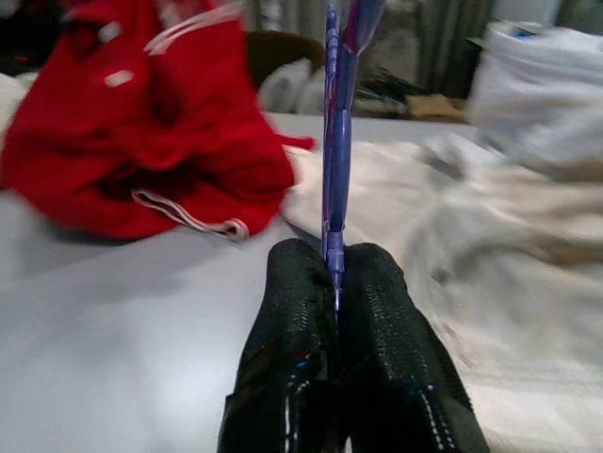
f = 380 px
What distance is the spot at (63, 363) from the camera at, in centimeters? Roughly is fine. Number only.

24

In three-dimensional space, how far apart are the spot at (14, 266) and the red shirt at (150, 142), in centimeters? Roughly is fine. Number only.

16

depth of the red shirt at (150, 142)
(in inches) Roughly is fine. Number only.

12

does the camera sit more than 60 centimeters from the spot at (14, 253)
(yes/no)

no

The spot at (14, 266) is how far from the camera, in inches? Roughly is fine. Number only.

13

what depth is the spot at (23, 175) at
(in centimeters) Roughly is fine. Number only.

29

